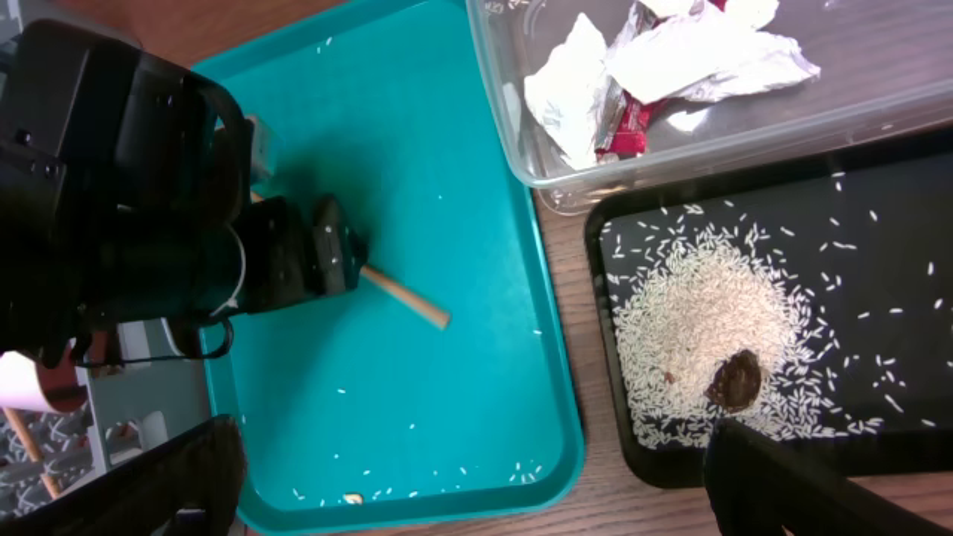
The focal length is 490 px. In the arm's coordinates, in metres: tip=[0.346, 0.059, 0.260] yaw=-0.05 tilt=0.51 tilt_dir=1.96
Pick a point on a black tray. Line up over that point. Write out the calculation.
Black tray: at (898, 170)
Going straight down, the gripper lands at: (556, 324)
Offset right in the image: about 0.211 m
Offset up in the image: about 0.102 m
Image right, in the arm's axes = (cos(yaw), sin(yaw)) = (cos(-0.05), sin(-0.05)) = (0.999, -0.050)
Image up, in the arm's axes = (-sin(yaw), cos(yaw)) = (0.050, 0.999)
Move = offset right * image right + offset up * image up = 0.211 * (0.999, -0.050) + 0.102 * (0.050, 0.999) = (0.216, 0.091) m
Target = tip + move = (0.346, 0.059) + (0.216, 0.091) = (0.562, 0.150) m
Distance to move = sqrt(0.216^2 + 0.091^2) = 0.234 m
Lined up to begin with (within 0.02 m)? 0.234 >= 0.02, so no
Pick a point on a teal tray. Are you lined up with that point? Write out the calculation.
Teal tray: at (454, 404)
Going straight down, the gripper lands at: (556, 324)
Offset right in the image: about -0.079 m
Offset up in the image: about -0.064 m
Image right, in the arm's axes = (cos(yaw), sin(yaw)) = (cos(-0.05), sin(-0.05)) = (0.999, -0.050)
Image up, in the arm's axes = (-sin(yaw), cos(yaw)) = (0.050, 0.999)
Move = offset right * image right + offset up * image up = -0.079 * (0.999, -0.050) + (-0.064) * (0.050, 0.999) = (-0.082, -0.060) m
Target = tip + move = (0.346, 0.059) + (-0.082, -0.060) = (0.264, -0.001) m
Distance to move = sqrt((-0.082)^2 + (-0.060)^2) = 0.102 m
Lined up (within 0.02 m)? 0.102 >= 0.02, so no
